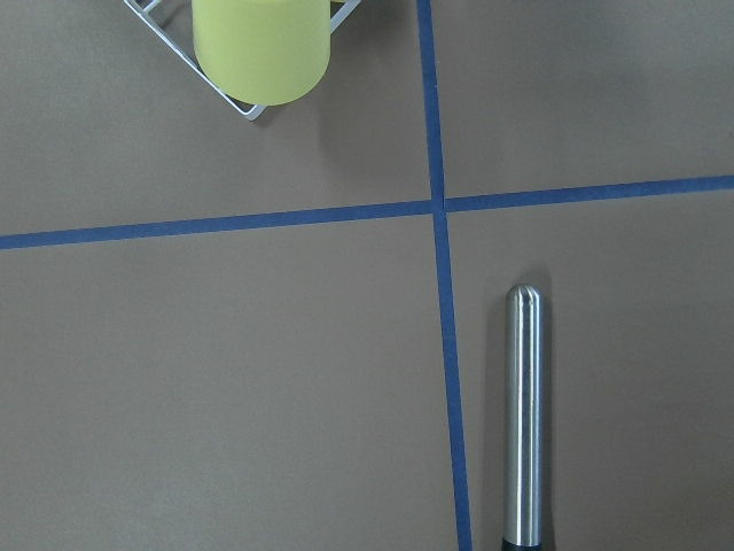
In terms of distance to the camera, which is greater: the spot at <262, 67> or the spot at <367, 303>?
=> spot at <367, 303>
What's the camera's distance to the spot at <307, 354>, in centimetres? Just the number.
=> 38.3
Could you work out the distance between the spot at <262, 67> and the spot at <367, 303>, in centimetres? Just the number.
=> 17.6
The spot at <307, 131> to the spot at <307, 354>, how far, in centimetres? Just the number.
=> 15.9
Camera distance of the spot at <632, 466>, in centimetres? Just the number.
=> 37.3
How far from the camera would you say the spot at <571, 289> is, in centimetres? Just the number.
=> 37.4
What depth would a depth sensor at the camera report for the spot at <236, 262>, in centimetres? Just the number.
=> 38.4
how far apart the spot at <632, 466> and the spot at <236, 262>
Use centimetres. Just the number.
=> 31.5
